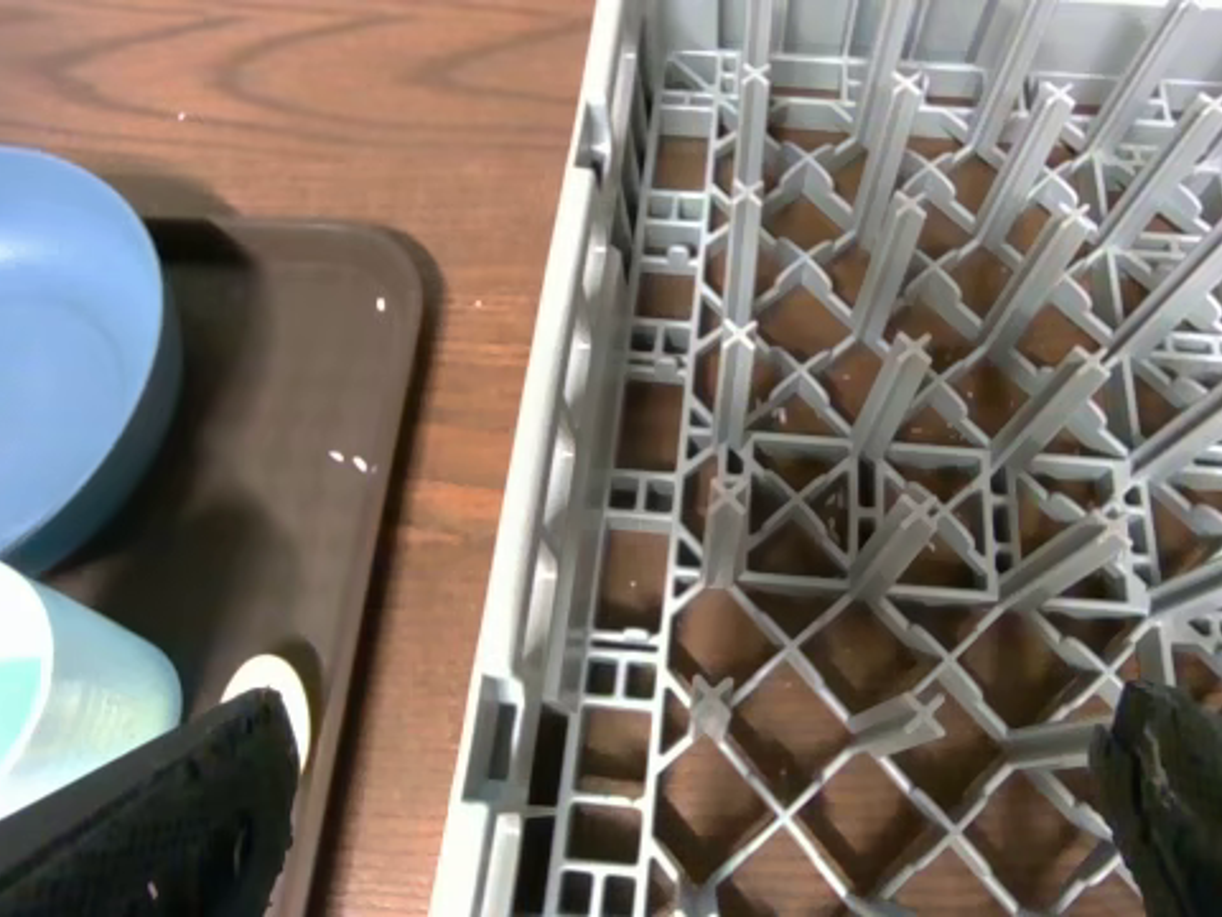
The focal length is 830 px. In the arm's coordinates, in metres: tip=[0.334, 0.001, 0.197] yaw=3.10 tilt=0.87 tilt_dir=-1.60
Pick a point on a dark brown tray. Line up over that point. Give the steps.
Dark brown tray: pixel (225, 569)
Spot straight below the gripper: (695, 815)
Offset right in the picture ≈ -0.180 m
Offset up in the picture ≈ 0.085 m
Picture right, in the arm's axes = (cos(yaw), sin(yaw)) = (cos(3.10), sin(3.10)) = (-0.999, 0.042)
Picture up, in the arm's axes = (-sin(yaw), cos(yaw)) = (-0.042, -0.999)
Move = offset right × picture right + offset up × picture up = -0.180 × (-0.999, 0.042) + 0.085 × (-0.042, -0.999) = (0.176, -0.092) m
Goal = tip + move = (0.334, 0.001) + (0.176, -0.092) = (0.510, -0.091) m
Distance to move = √(0.176² + (-0.092)²) = 0.199 m
Lined up already (within 0.02 m)? 0.199 ≥ 0.02, so no
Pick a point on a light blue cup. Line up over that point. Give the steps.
Light blue cup: pixel (6, 696)
Spot straight below the gripper: (695, 815)
Offset right in the picture ≈ -0.225 m
Offset up in the picture ≈ 0.033 m
Picture right, in the arm's axes = (cos(yaw), sin(yaw)) = (cos(3.10), sin(3.10)) = (-0.999, 0.042)
Picture up, in the arm's axes = (-sin(yaw), cos(yaw)) = (-0.042, -0.999)
Move = offset right × picture right + offset up × picture up = -0.225 × (-0.999, 0.042) + 0.033 × (-0.042, -0.999) = (0.223, -0.042) m
Goal = tip + move = (0.334, 0.001) + (0.223, -0.042) = (0.557, -0.041) m
Distance to move = √(0.223² + (-0.042)²) = 0.227 m
Lined up already (within 0.02 m)? 0.227 ≥ 0.02, so no
